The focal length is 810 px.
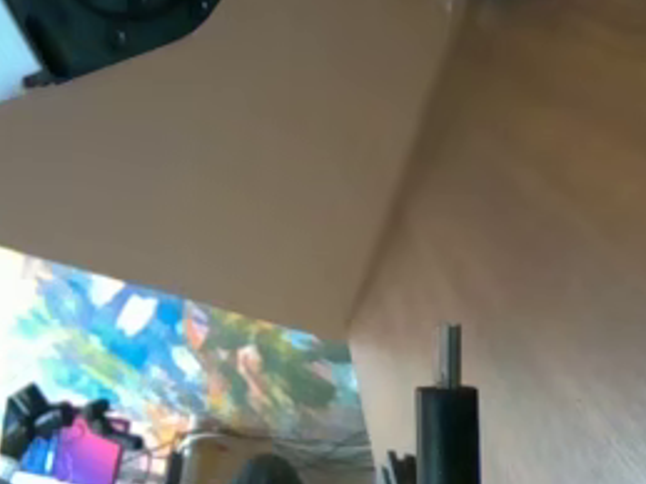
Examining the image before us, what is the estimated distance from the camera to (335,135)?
846mm

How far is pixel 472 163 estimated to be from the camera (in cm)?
64.6

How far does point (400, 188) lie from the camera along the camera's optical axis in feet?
2.801

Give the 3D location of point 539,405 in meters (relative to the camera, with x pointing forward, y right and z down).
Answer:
(0.414, 0.114, 0.086)

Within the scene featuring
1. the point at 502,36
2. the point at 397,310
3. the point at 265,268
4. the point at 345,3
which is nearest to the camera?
the point at 502,36

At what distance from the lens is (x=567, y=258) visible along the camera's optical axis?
43.3 cm

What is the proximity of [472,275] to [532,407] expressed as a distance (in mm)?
163

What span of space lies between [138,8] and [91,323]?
1831 mm

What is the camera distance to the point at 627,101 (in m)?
0.415

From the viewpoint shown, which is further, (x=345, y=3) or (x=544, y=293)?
(x=345, y=3)

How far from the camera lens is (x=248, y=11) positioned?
802mm

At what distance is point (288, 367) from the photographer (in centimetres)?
207.6

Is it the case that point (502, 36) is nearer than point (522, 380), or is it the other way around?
point (522, 380)

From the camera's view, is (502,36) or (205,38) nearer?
(502,36)

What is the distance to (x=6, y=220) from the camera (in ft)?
2.746

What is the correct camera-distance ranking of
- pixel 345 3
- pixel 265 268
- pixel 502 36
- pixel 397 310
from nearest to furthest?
pixel 502 36 → pixel 397 310 → pixel 345 3 → pixel 265 268

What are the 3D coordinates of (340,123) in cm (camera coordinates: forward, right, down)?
(84.3, 2.1, -12.2)

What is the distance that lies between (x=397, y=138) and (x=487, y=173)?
260mm

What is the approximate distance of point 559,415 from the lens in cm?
39.2

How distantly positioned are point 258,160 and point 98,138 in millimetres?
151

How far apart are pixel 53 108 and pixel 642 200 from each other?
0.606 m

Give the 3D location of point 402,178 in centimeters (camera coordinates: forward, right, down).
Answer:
(86.3, 8.7, -6.8)

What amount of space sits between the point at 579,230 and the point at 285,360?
66.30 inches
